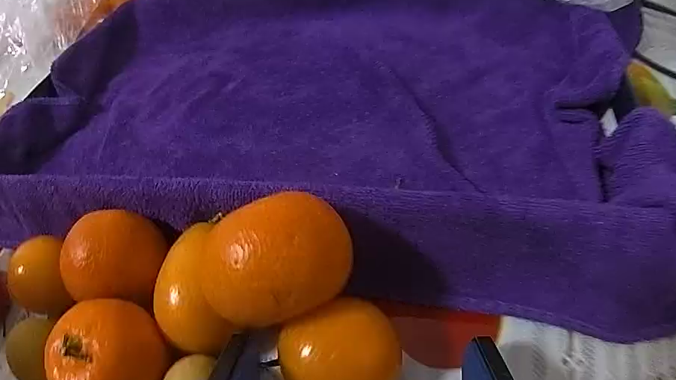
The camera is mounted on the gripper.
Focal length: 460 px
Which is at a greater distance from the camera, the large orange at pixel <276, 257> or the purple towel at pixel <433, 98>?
The purple towel

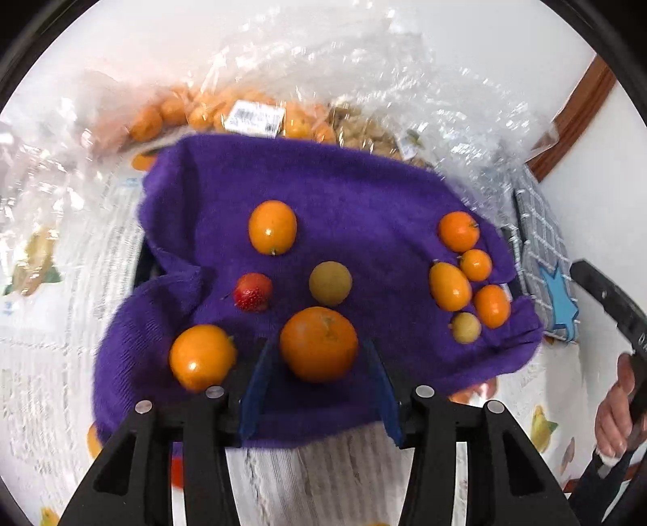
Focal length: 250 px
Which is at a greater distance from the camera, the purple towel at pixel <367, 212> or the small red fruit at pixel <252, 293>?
The purple towel

